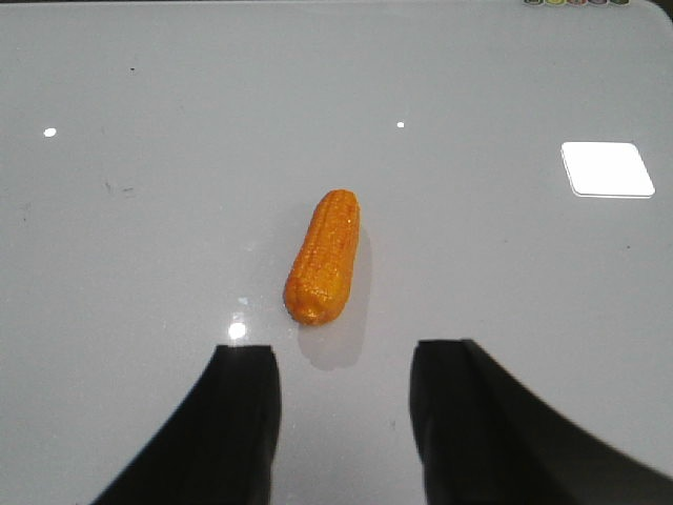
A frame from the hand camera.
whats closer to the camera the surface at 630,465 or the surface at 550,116 surface at 630,465
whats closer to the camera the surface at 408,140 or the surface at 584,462 surface at 584,462
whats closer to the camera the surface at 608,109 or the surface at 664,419 surface at 664,419
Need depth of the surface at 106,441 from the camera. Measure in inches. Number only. 13.4
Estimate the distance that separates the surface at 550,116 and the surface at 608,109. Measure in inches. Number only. 2.5
